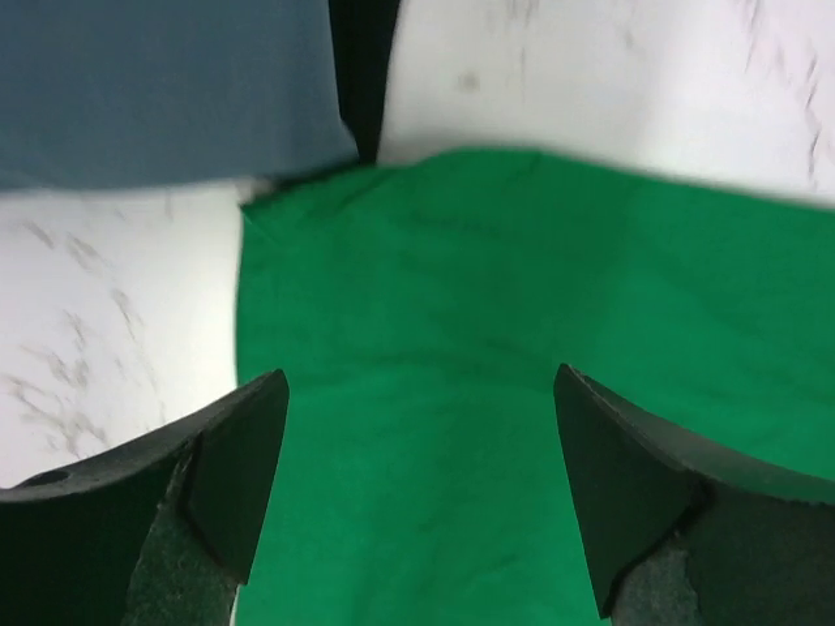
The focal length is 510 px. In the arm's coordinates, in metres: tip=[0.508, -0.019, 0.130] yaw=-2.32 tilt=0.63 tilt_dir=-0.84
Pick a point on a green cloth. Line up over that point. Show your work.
Green cloth: pixel (422, 296)
Where the gripper would land: (407, 298)
Error right in the image ≈ 0.008 m
Error up in the image ≈ 0.000 m
Image right, in the arm's axes = (cos(yaw), sin(yaw)) = (cos(-2.32), sin(-2.32)) = (-0.681, -0.732)
Image up, in the arm's axes = (-sin(yaw), cos(yaw)) = (0.732, -0.681)
Move = error right · image right + error up · image up = 0.008 · (-0.681, -0.732) + 0.000 · (0.732, -0.681) = (-0.005, -0.006) m
Goal = tip + move = (0.508, -0.019) + (-0.005, -0.006) = (0.503, -0.025) m
Length of the move = √((-0.005)² + (-0.006)²) = 0.008 m
Lined up before moving (within 0.02 m)? 0.008 < 0.02, so yes
